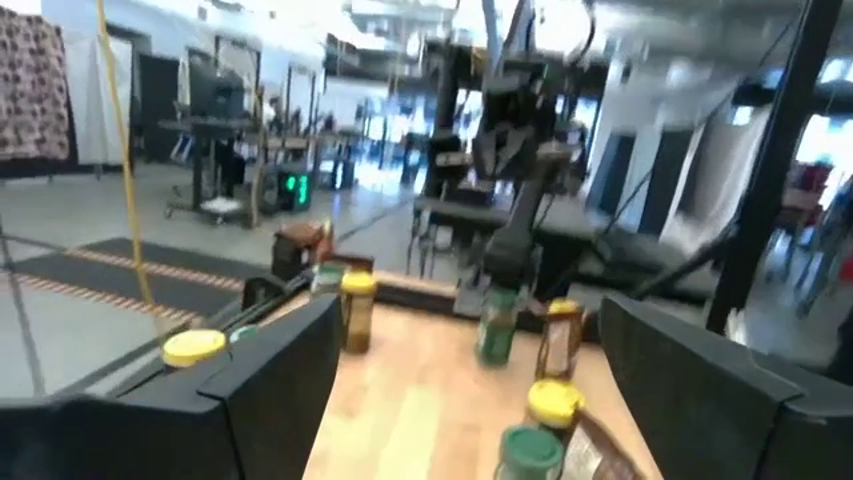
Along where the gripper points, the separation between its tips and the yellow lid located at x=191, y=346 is 21.9 cm.
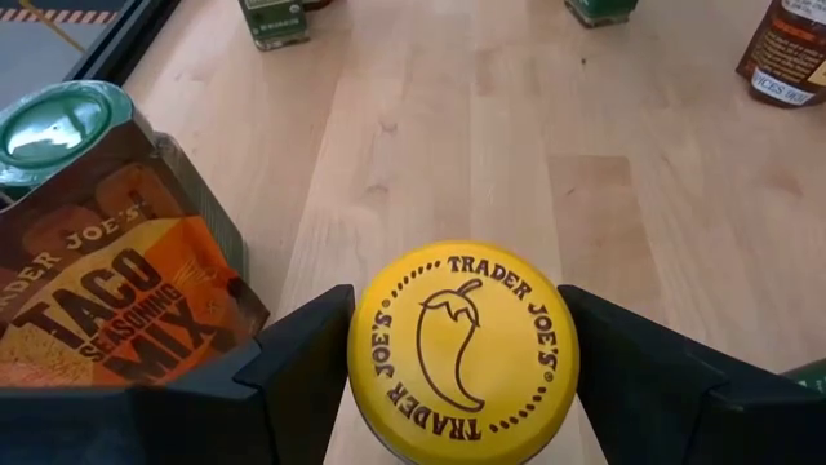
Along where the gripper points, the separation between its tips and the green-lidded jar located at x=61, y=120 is 3.7 cm.
